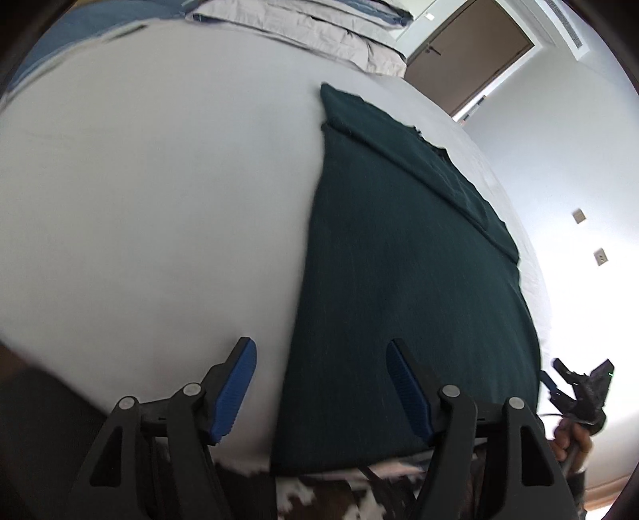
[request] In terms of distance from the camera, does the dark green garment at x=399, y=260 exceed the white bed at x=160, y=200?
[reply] Yes
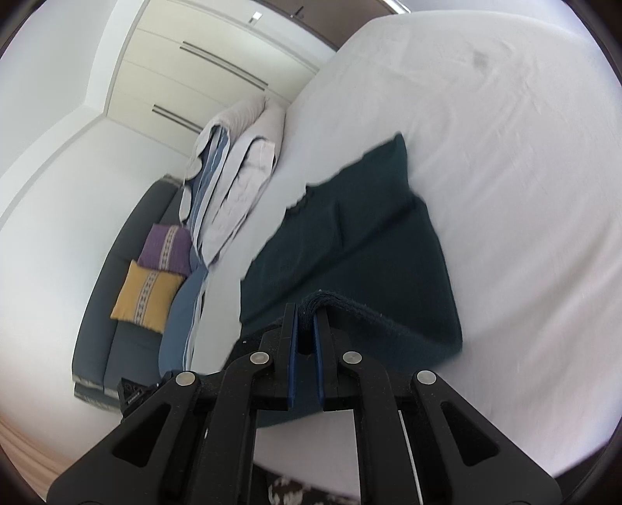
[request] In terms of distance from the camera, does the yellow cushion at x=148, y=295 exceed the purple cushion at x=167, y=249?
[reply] No
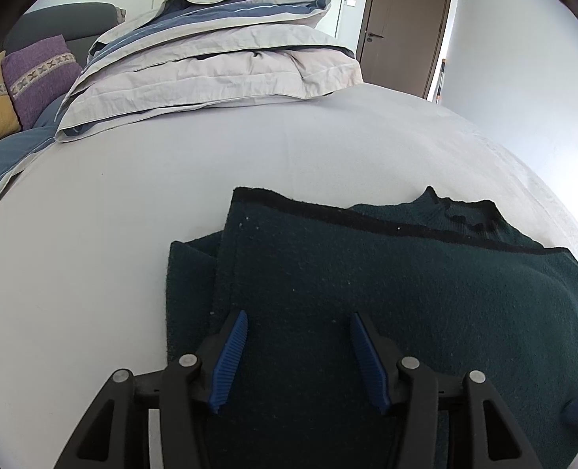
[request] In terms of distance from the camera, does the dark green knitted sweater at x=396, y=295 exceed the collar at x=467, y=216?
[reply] No
